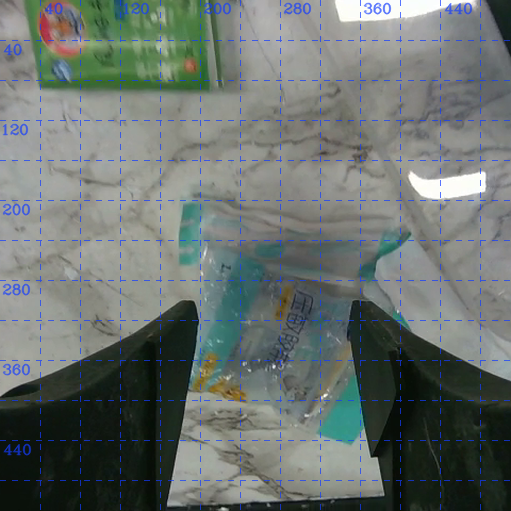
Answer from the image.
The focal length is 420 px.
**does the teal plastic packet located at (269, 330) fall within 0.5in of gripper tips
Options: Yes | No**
No

